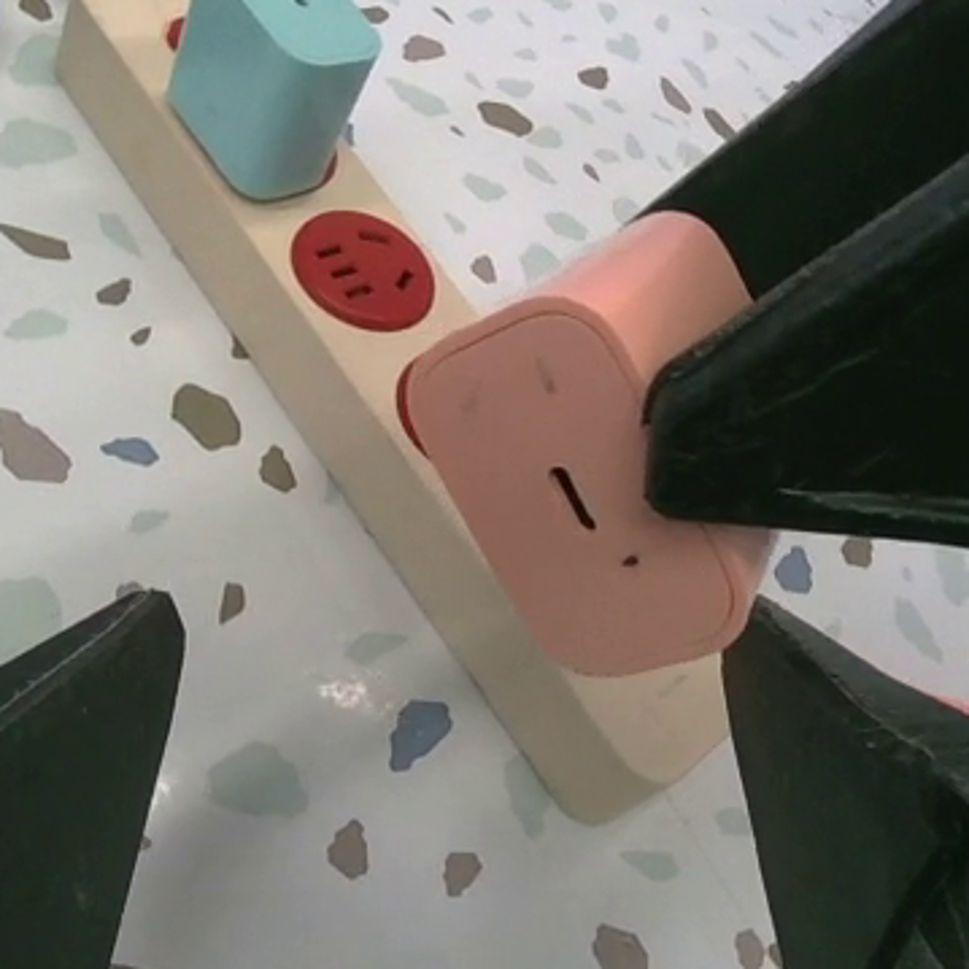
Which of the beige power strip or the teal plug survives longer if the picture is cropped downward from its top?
the beige power strip
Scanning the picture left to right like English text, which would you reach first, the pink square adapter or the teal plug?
the teal plug
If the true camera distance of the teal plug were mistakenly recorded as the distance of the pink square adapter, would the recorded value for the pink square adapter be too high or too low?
too high
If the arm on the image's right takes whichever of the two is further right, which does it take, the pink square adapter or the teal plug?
the pink square adapter
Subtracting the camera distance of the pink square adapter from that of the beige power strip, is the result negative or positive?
positive
